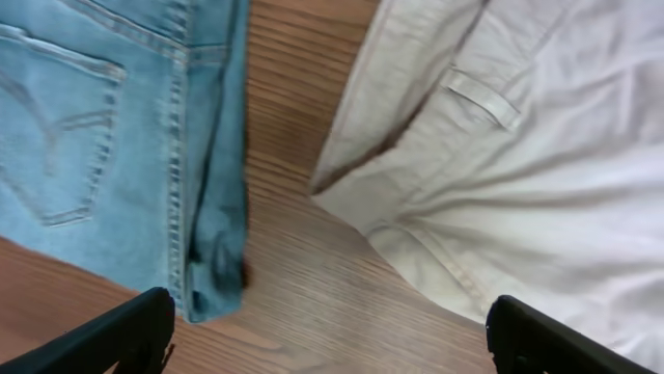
[INFO] jaw tip to the jeans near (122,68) distance: 21.6 centimetres
